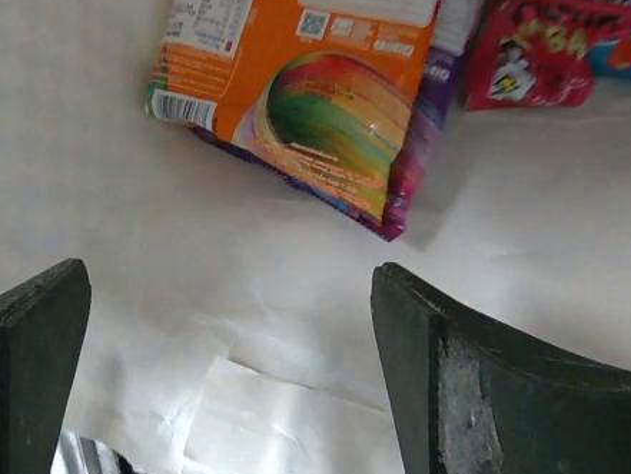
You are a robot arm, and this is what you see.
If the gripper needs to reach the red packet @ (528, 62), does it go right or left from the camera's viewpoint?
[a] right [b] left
[a]
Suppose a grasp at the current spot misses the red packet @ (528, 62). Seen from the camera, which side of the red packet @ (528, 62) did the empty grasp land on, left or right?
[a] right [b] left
[b]
